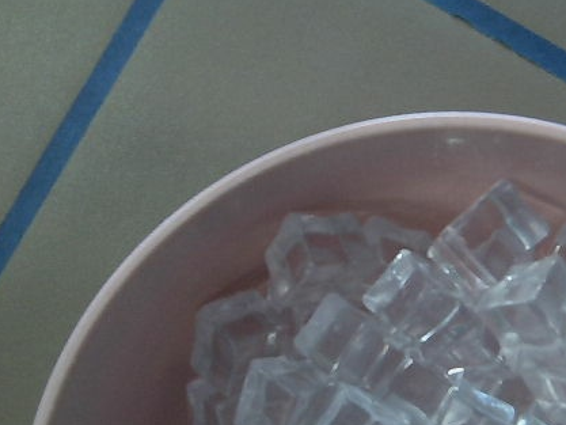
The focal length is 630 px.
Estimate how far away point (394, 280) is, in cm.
18.2
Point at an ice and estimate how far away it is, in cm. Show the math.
Position in the image: (494, 235)
Edge pixels: (449, 274), (530, 208)
Span in pixels = sqrt((530 - 449)**2 + (274 - 208)**2) = 104 px
True span ~ 2.8 cm
Distance from the camera = focal length * true span / span in pixels = 630 * 2.8 / 104 = 17.0 cm
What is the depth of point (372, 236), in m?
0.183
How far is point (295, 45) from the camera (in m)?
0.243
